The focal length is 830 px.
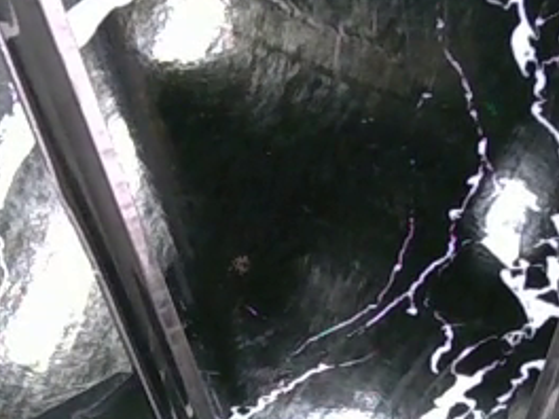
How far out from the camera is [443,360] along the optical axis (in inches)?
5.76

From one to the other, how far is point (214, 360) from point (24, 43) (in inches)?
2.44

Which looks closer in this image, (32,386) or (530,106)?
(530,106)

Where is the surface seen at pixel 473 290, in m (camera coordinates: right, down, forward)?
(0.034, 0.014, 0.142)

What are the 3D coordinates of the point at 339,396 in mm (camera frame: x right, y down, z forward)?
(11, 35, 150)

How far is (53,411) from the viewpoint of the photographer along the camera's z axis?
0.409ft

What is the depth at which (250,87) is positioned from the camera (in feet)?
0.453

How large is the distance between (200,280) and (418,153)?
0.144 feet

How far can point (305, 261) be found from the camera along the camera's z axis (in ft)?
0.474

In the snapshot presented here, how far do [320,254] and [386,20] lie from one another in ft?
0.133

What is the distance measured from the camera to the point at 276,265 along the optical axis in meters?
0.145

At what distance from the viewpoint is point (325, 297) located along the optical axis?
0.478 feet

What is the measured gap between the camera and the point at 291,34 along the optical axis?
135 mm

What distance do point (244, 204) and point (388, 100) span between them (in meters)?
0.030

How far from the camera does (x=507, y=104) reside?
0.134 meters

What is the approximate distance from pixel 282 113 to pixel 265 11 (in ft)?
0.052

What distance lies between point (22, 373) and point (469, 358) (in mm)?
82

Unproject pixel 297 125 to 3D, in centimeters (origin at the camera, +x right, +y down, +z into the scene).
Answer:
(0.3, -1.4, 13.9)

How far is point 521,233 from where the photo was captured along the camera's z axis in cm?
13.9
